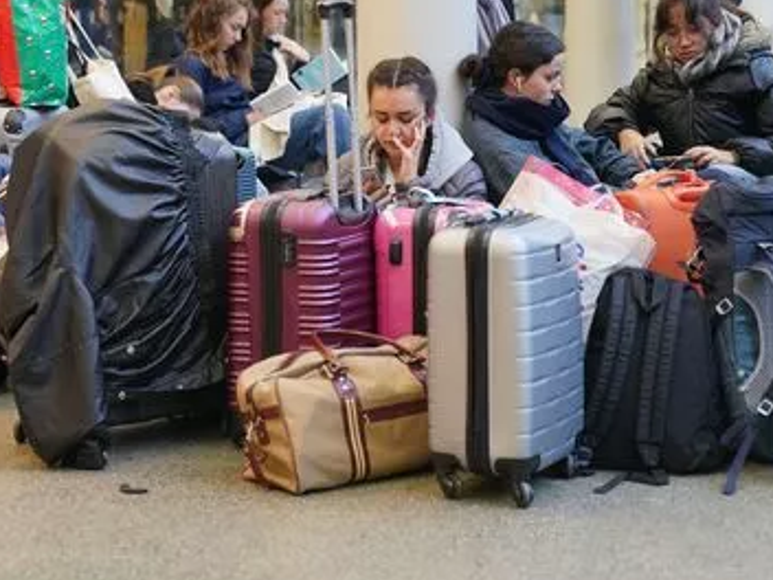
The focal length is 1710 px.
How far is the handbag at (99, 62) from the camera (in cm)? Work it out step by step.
Endpoints: (67, 8), (115, 100)
Physical span ≈ 42.2 cm
Span in the image = sqrt((115 - 67)^2 + (100 - 8)^2) = 104 px
Distance from the camera = focal length * physical span / span in the image = 1710 * 42.2 / 104 = 693.9 cm
